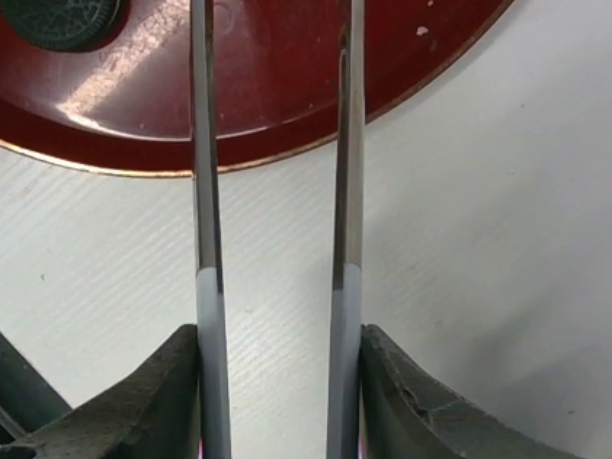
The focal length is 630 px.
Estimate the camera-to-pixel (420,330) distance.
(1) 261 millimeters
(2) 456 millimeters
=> (1) 261 millimeters
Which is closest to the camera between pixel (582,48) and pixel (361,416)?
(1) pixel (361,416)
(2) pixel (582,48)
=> (1) pixel (361,416)
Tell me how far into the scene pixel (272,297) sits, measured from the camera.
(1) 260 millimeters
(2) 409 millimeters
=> (1) 260 millimeters
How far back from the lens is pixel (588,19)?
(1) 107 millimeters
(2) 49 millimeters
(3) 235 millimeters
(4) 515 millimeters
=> (3) 235 millimeters
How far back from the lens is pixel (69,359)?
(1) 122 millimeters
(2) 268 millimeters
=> (2) 268 millimeters
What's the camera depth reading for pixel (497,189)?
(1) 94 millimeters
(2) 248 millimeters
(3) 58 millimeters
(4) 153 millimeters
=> (2) 248 millimeters
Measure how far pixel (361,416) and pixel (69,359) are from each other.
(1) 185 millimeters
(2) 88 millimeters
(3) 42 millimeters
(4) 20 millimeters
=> (1) 185 millimeters
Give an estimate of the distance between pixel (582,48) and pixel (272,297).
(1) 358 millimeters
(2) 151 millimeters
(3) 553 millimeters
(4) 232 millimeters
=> (2) 151 millimeters
